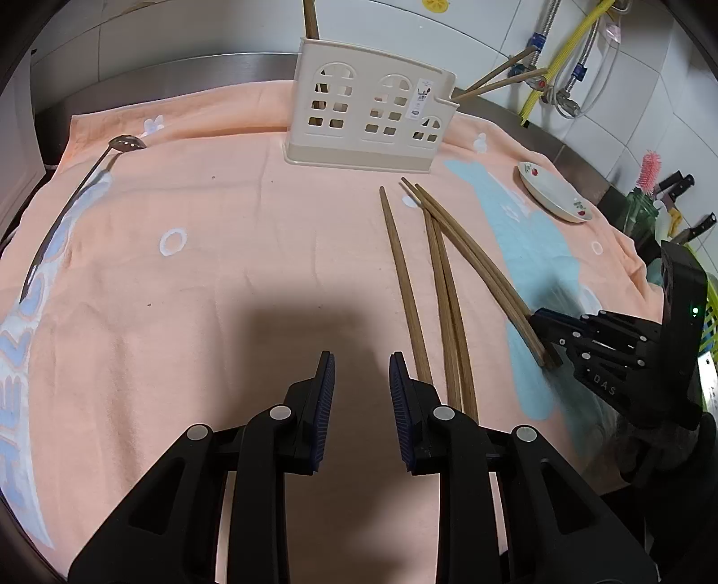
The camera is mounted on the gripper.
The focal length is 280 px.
Q1. Tell me how far into the scene the spot at pixel column 553, row 424 sits, measured from the camera.
A1. 6.2 in

Q2. If you measured from the camera, would the spot at pixel column 212, row 103 or the spot at pixel column 331, row 321 be closer?
A2. The spot at pixel column 331, row 321

Q3. how far away is the spot at pixel column 595, row 306 from the camera in this shot
A3. 10.6 in

Q4. Please report the distance between the lens and the spot at pixel column 287, row 369.
A4. 5.7 in

Q5. Find the distance between the spot at pixel column 553, row 424 and the spot at pixel column 468, row 420.
A5. 6.3 in

